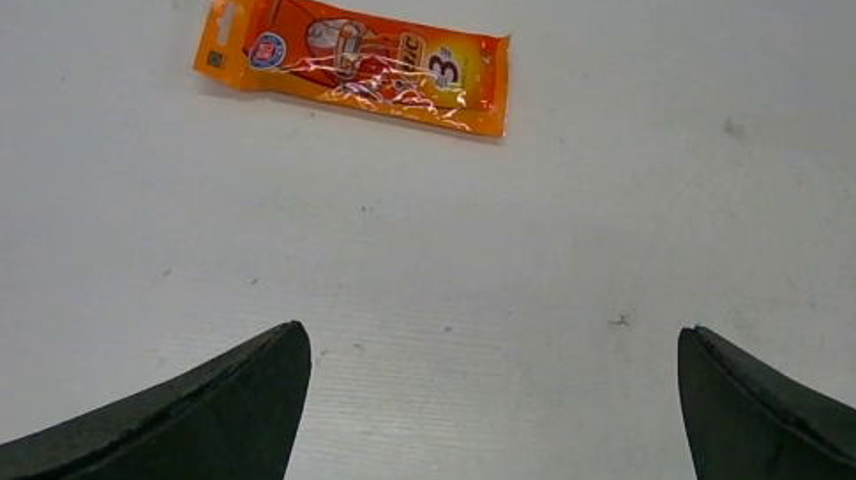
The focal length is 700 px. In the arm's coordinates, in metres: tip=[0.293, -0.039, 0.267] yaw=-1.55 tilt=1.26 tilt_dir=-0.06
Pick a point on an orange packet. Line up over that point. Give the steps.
Orange packet: pixel (277, 41)
Spot straight below the gripper: (410, 447)
Error right in the image ≈ -0.096 m
Error up in the image ≈ 0.230 m
Image right, in the arm's axes = (cos(yaw), sin(yaw)) = (cos(-1.55), sin(-1.55)) = (0.021, -1.000)
Image up, in the arm's axes = (-sin(yaw), cos(yaw)) = (1.000, 0.021)
Move = error right × image right + error up × image up = -0.096 × (0.021, -1.000) + 0.230 × (1.000, 0.021) = (0.228, 0.101) m
Target = tip + move = (0.293, -0.039) + (0.228, 0.101) = (0.521, 0.062) m
Distance to move = √(0.228² + 0.101²) = 0.249 m
Already lined up (within 0.02 m)? 0.249 ≥ 0.02, so no
